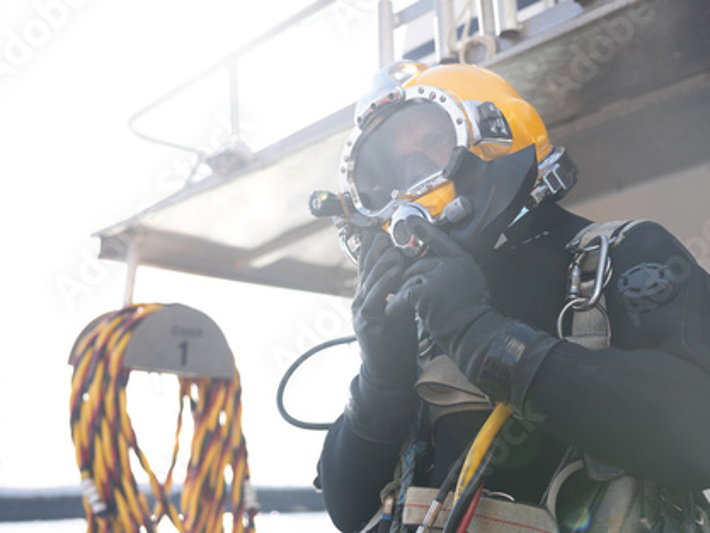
the depth at the metal clip at (598, 275)? Use metres. Digits only.
Answer: 1.40
How far back from the lens is the black glove at (382, 346)? Use metres. Digits only.
Answer: 1.53
From the camera's point of view, is the spot at pixel (698, 404) or the spot at pixel (458, 428) farther away?
Answer: spot at pixel (458, 428)
how far the spot at pixel (698, 404) from the yellow diving helmet at (448, 154)
Use metres. Digits only.
Answer: 0.61
So how far away from us is the yellow diving helmet at (448, 154) in this picture? Use metres. Digits only.
Answer: 1.69
If I'm looking through this camera, how far away is the spot at pixel (709, 455)? Use metres. Digits only.
Answer: 1.31
Can you estimate how far the metal clip at (598, 275) is from the black glove at (382, 346)? Use metres. Digits only.
Answer: 0.35
